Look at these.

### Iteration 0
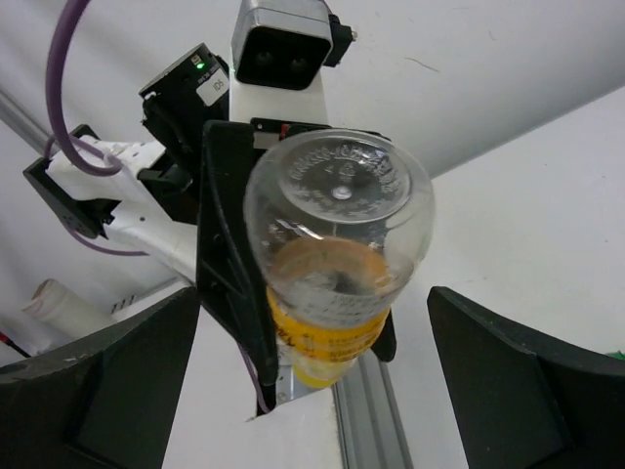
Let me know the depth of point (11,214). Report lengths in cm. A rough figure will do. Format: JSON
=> {"estimate_cm": 82}
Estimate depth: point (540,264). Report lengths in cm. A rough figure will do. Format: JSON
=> {"estimate_cm": 51}
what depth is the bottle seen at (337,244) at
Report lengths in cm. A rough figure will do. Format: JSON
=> {"estimate_cm": 12}

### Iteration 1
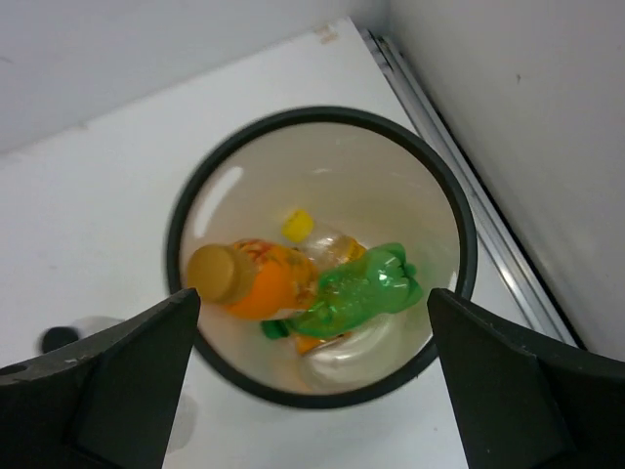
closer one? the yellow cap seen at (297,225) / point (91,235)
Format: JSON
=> {"estimate": "yellow cap seen at (297,225)"}
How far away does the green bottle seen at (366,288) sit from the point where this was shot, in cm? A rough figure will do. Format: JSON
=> {"estimate_cm": 33}
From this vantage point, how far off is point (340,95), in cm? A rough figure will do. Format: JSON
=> {"estimate_cm": 55}
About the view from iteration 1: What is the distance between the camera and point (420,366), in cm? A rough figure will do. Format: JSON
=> {"estimate_cm": 21}

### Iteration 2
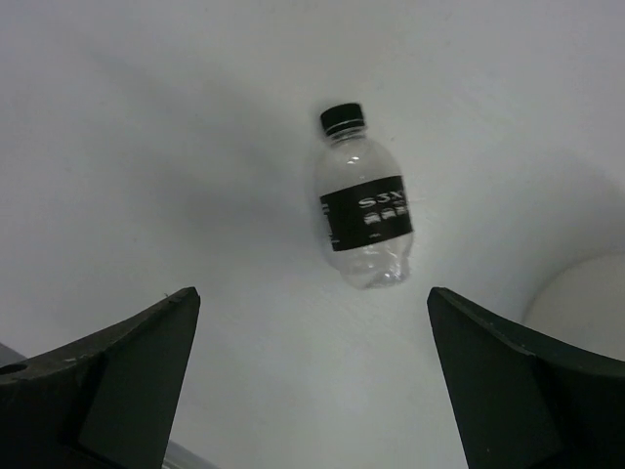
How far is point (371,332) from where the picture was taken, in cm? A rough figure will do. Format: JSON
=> {"estimate_cm": 33}
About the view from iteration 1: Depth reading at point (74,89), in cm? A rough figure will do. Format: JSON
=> {"estimate_cm": 52}
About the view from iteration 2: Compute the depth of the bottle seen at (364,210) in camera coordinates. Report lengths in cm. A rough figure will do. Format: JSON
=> {"estimate_cm": 25}

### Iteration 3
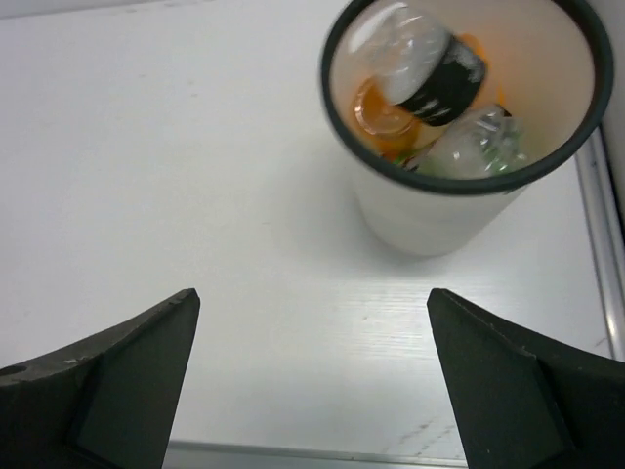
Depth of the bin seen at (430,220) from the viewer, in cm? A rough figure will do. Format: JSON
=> {"estimate_cm": 31}
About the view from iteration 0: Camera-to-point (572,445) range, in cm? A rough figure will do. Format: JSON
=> {"estimate_cm": 7}
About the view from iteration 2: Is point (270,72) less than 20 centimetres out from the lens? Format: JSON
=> {"estimate": false}
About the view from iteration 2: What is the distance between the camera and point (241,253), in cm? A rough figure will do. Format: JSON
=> {"estimate_cm": 31}
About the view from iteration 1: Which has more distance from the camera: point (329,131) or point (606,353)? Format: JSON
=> {"estimate": "point (606,353)"}
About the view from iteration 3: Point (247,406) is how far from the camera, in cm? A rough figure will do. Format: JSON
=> {"estimate_cm": 45}
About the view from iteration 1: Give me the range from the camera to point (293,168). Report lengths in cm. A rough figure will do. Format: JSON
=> {"estimate_cm": 30}
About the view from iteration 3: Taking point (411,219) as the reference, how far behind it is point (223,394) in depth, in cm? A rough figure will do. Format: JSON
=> {"estimate_cm": 14}
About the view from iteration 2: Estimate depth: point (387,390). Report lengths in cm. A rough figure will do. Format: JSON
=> {"estimate_cm": 34}
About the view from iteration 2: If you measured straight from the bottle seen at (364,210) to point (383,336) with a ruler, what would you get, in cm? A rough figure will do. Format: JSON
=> {"estimate_cm": 13}
